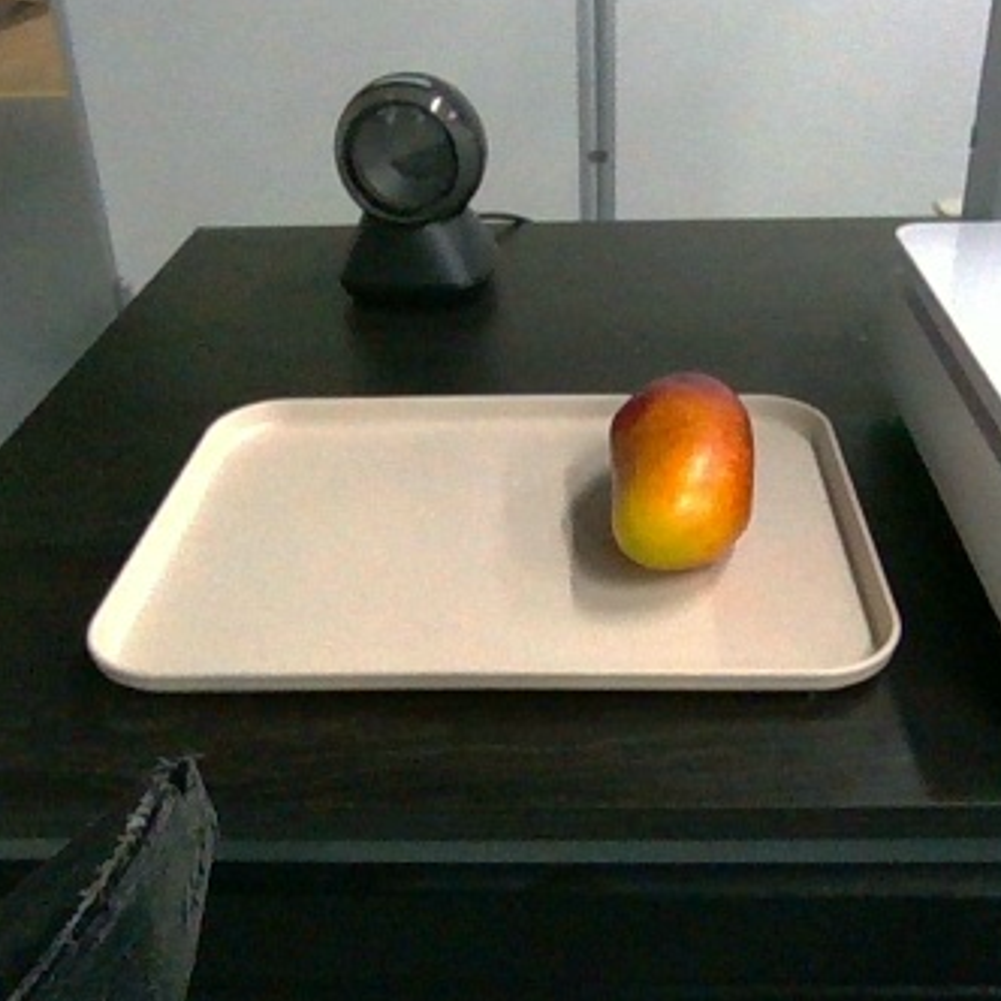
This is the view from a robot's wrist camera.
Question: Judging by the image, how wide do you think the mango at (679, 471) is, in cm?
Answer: 5.8 centimeters

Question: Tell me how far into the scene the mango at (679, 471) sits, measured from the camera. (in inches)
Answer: 18.6 inches

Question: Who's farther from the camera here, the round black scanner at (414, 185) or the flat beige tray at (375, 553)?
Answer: the round black scanner

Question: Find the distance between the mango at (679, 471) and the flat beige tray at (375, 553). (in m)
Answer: 0.135 meters

